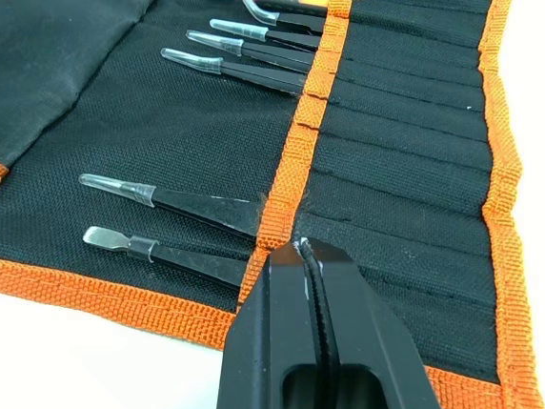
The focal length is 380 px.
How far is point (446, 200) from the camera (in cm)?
11.5
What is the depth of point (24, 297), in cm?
9.9
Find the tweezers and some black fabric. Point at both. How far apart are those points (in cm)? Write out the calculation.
Tweezers: at (293, 59), depth ≈ 14.5 cm
Black fabric: at (399, 183), depth ≈ 11.8 cm
Difference across the image ≈ 6.0 cm
Depth difference = 14.5 − 11.8 = 2.7 cm
Total distance = √(difference across the image² + depth difference²) = √(6.0² + 2.7²) = 6.6 cm
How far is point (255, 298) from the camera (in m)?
0.072
